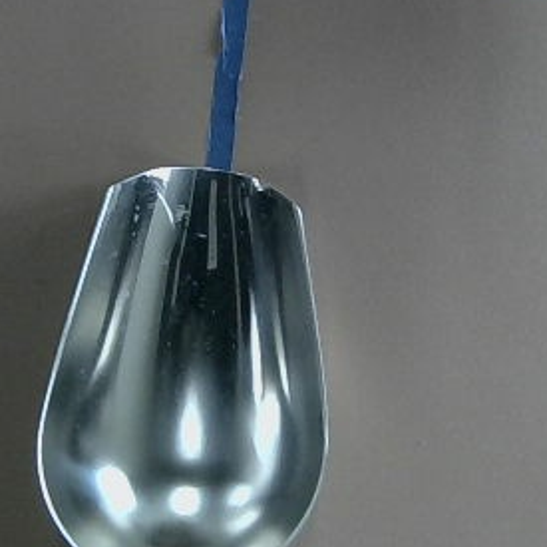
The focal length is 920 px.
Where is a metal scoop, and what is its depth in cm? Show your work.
Position in the image: (182, 430)
Edges: (38, 454), (323, 454)
Size in pixels = 323 - 38 = 285 px
Actual size ~ 9.7 cm
Distance from the camera = focal length * actual size / size in pixels = 920 * 9.7 / 285 = 31.3 cm
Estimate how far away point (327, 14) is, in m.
0.350
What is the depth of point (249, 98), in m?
0.349
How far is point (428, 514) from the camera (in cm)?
35.6
